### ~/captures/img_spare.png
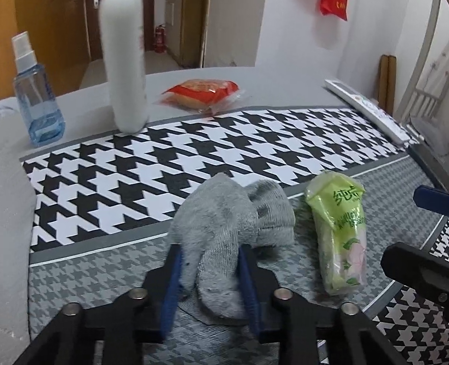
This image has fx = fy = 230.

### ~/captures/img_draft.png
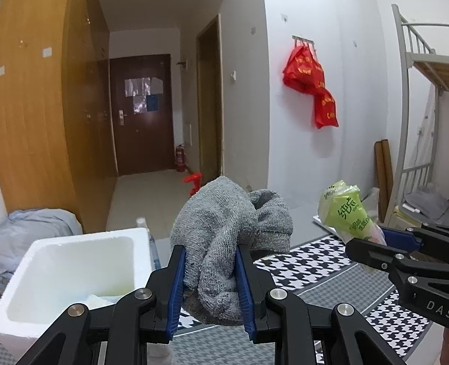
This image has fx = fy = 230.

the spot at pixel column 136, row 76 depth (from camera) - 318.4 centimeters
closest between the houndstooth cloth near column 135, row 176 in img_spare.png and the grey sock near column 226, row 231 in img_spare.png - The grey sock
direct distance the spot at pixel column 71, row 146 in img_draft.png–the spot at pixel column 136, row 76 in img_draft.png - 255.8 centimeters
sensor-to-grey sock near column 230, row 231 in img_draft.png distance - 11.2 centimeters
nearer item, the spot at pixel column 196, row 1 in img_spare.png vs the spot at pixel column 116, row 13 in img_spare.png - The spot at pixel column 116, row 13 in img_spare.png
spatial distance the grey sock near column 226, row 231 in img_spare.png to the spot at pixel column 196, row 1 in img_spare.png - 265.0 centimeters
